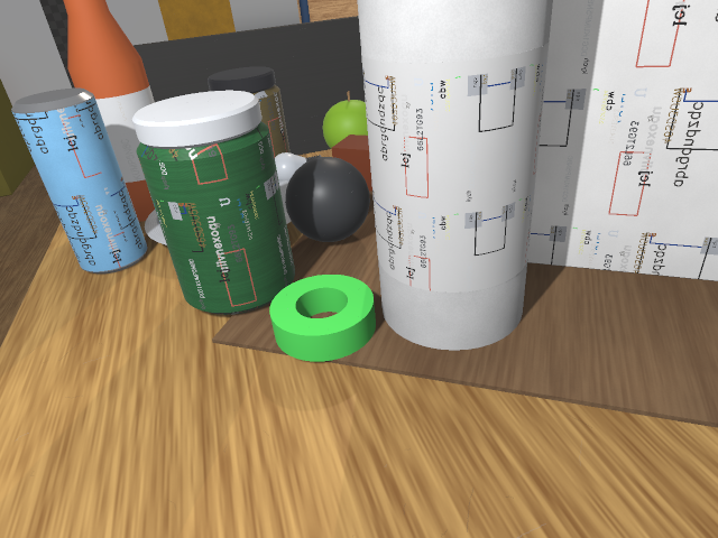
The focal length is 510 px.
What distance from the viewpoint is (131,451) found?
9.95 inches

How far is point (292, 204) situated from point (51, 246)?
0.24 metres

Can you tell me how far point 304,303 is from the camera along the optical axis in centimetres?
32.2

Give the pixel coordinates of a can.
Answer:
(82, 177)

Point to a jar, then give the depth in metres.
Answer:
(217, 198), 0.291 metres

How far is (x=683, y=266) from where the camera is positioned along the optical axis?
1.065 ft

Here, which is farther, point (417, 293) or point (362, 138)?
point (362, 138)

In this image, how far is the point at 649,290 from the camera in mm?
321

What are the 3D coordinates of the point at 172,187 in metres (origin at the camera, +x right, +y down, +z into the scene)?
(-0.105, -0.046, 0.288)

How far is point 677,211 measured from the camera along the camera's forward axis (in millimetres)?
309

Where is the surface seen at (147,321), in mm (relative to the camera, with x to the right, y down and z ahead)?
(-144, 35, 347)

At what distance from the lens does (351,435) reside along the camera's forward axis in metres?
0.25

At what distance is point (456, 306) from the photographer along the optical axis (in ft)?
0.90

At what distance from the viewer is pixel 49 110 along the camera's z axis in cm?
33.8

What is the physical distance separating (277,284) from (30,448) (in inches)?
6.32

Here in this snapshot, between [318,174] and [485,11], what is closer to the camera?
[485,11]

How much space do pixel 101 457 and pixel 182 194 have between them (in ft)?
0.47

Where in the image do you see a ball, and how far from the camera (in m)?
(328,198), 0.370 m

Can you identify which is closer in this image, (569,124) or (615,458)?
(615,458)

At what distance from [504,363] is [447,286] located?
0.179ft
